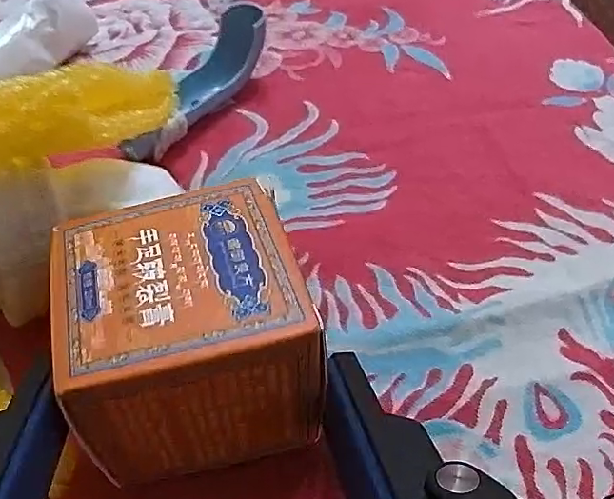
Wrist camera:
The z-distance from the camera to the white tissue pack at [24, 36] is 8.8 in.
Measured from the camera, the point at [475, 88] is 8.3 in away.
Between the point at [346, 368] and the orange carton at [191, 322], the distance is 1.3 in.
Relative to the camera, the point at [421, 279] sits at a depth of 6.3 in.
The point at [346, 368] sits 4.4 in from the camera.
Between the orange carton at [191, 322] and the point at [506, 22], the one lying at greater depth is the point at [506, 22].
